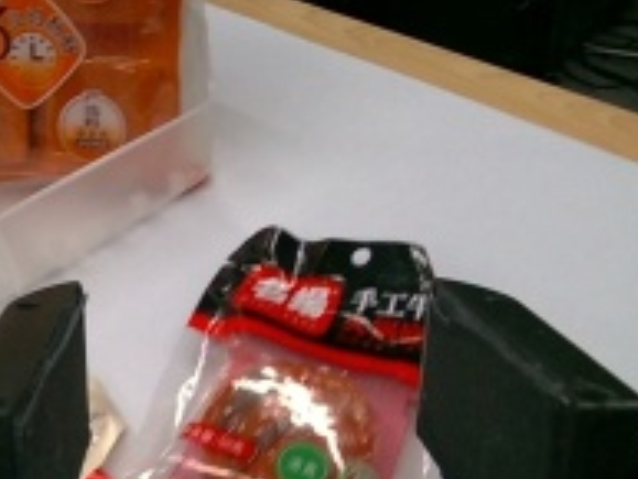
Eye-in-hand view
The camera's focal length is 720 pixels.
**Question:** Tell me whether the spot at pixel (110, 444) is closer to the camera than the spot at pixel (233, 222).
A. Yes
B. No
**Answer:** A. Yes

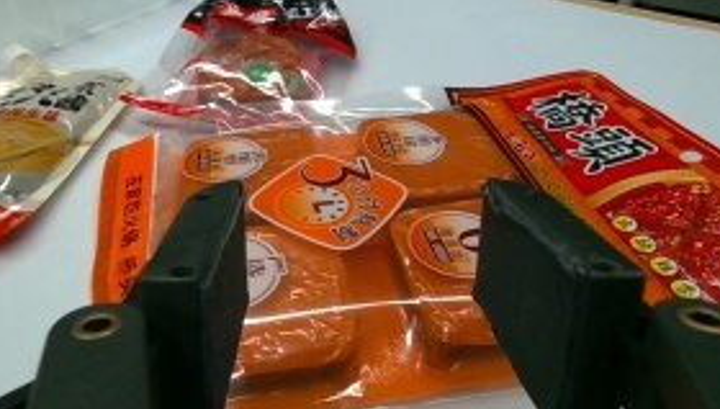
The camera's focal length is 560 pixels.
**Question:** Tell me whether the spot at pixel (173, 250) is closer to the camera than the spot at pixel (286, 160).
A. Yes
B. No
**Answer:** A. Yes

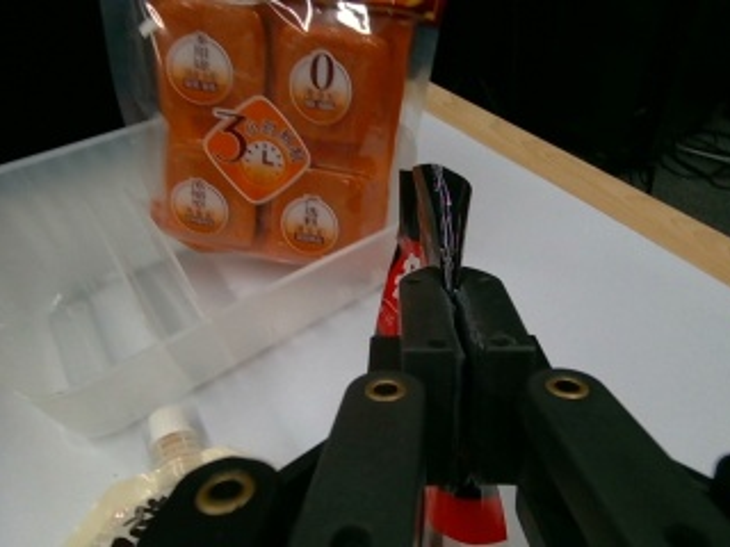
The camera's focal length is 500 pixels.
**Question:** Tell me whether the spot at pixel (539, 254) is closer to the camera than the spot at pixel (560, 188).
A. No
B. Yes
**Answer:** B. Yes

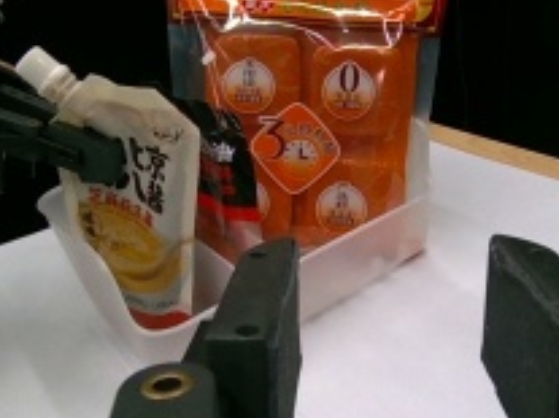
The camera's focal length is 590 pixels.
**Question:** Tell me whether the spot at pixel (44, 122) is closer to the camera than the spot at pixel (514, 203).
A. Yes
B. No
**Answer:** A. Yes

